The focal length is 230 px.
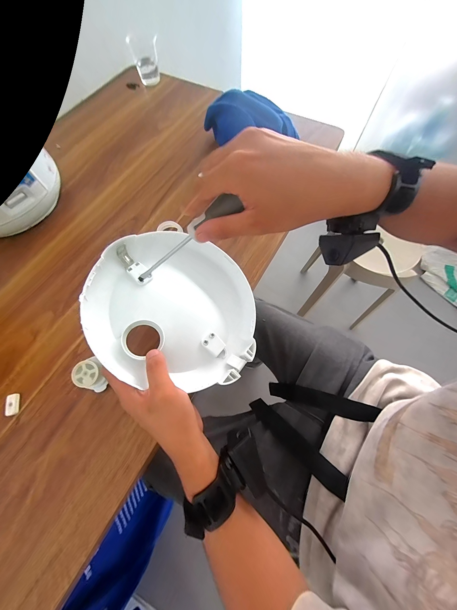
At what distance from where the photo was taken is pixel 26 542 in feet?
0.808

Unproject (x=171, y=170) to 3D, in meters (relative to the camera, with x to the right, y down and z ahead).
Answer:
(-0.120, -0.281, 0.473)

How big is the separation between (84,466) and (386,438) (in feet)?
1.187

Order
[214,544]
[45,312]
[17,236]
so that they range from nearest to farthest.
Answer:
[214,544]
[45,312]
[17,236]

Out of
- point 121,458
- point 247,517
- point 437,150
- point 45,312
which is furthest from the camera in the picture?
point 437,150

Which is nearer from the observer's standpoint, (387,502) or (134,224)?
(387,502)

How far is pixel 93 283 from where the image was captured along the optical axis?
0.269m

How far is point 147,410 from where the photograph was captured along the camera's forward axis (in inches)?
8.95

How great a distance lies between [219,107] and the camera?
40.0cm

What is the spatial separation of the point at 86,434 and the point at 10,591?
14.5cm

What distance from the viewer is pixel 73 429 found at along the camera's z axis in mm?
290

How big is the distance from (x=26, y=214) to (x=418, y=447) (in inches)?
24.95

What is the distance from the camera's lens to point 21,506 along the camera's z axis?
26.1 cm

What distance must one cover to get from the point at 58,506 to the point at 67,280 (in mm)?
299

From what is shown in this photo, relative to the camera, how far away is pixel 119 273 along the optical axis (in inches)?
11.37

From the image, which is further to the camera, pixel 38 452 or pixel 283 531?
pixel 283 531

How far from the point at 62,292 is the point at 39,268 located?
0.067 m

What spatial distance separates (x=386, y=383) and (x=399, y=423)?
0.174 m

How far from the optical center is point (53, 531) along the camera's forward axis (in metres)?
0.250

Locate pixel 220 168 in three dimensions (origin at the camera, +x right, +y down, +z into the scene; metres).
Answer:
(-0.006, -0.101, 0.168)

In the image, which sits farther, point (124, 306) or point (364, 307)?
point (364, 307)

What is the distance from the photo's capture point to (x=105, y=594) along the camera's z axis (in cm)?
59.2

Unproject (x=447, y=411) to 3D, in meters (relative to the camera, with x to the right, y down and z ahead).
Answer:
(0.219, 0.106, 0.226)
